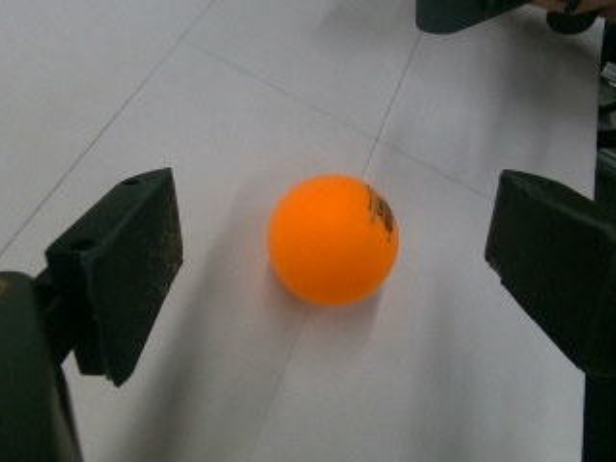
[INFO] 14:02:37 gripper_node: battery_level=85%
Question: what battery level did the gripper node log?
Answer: The gripper node logged a battery level of 85%.

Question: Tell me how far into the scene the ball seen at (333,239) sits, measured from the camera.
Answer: 113 mm.

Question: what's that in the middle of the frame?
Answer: An orange ball with dark printing.

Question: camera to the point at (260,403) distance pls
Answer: 126 mm.

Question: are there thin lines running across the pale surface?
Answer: Yes, several thin lines.

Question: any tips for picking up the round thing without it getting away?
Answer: Center the jaws, close slowly and squeeze lightly.

